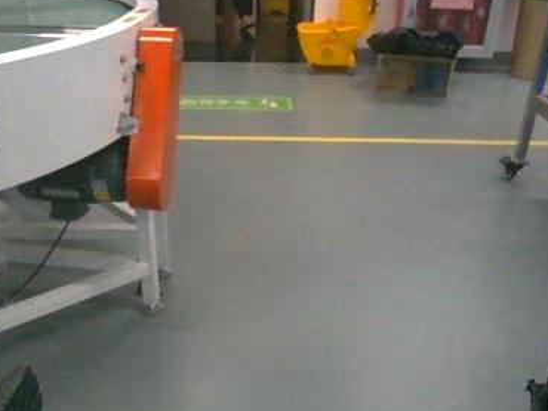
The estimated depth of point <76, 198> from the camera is 4.7 feet.
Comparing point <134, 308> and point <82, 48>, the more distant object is point <134, 308>.
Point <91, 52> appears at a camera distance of 4.0 feet.
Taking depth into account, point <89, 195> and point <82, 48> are 1.2 feet apart.
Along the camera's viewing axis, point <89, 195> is 4.6 feet out.
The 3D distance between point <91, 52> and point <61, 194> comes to 1.2 feet.
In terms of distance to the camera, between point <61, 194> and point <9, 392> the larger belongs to point <61, 194>.
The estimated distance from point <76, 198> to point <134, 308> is 1.6 feet.
